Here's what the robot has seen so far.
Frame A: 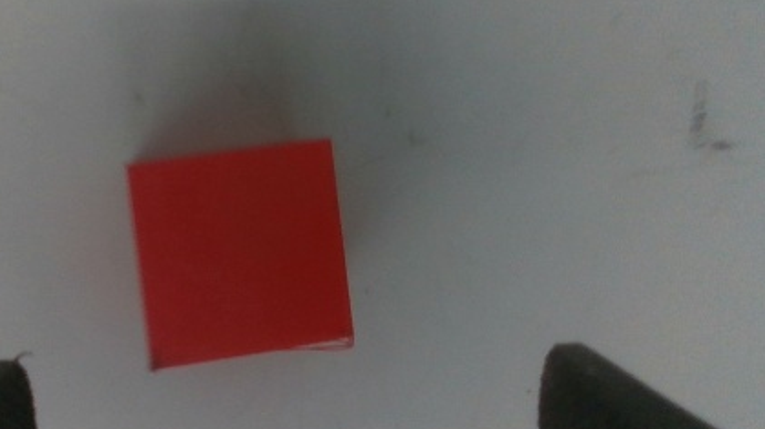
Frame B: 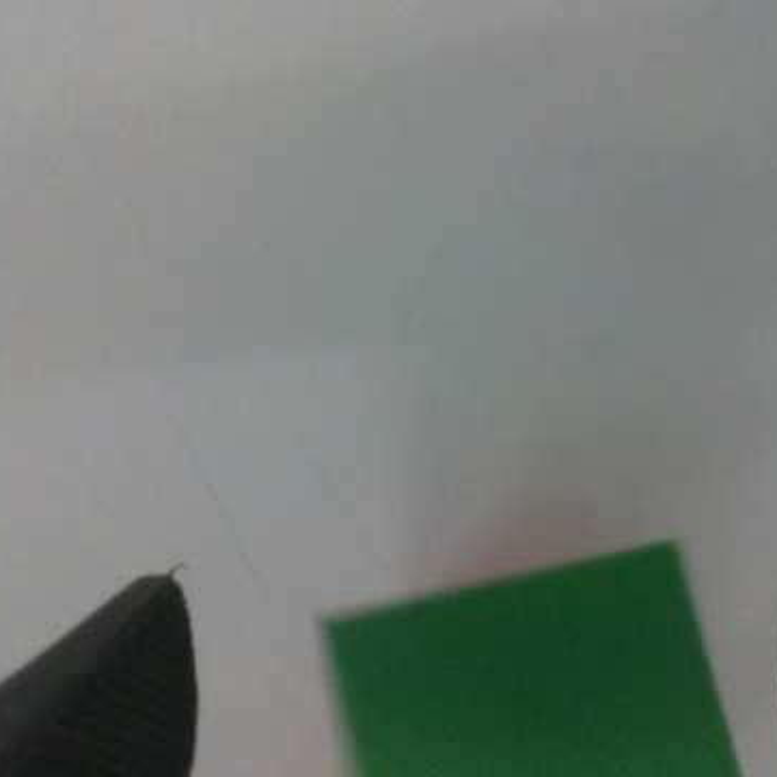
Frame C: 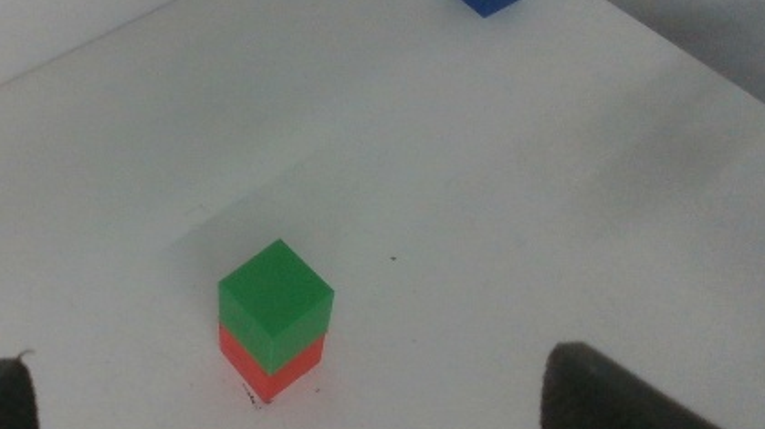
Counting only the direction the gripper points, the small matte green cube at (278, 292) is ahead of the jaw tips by 13 inches.
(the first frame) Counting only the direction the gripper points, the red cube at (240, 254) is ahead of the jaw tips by 3 inches.
